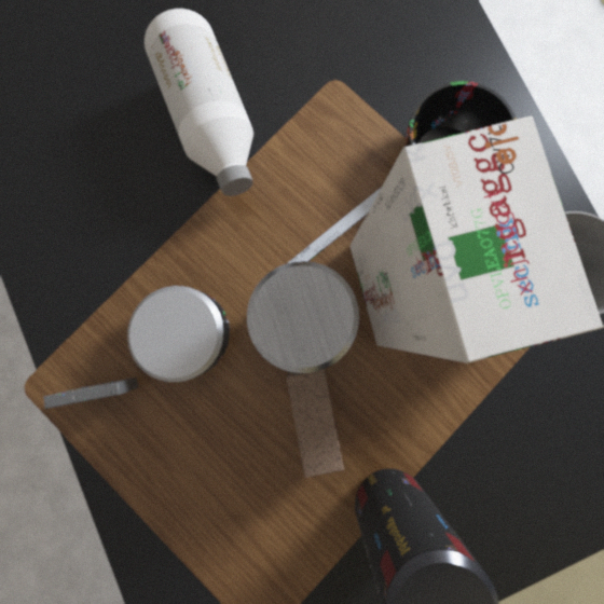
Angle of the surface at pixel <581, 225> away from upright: 0°
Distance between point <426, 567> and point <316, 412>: 11.6 cm
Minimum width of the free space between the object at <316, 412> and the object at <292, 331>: 0.7 cm
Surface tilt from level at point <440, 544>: 90°
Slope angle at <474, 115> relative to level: 60°
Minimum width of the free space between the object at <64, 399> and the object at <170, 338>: 2.1 cm
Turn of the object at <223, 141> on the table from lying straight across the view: 68°
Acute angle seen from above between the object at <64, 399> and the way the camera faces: 82°
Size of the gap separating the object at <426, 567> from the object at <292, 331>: 11.8 cm
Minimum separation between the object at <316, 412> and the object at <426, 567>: 3.6 cm
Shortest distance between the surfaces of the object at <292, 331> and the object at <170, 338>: 3.4 cm
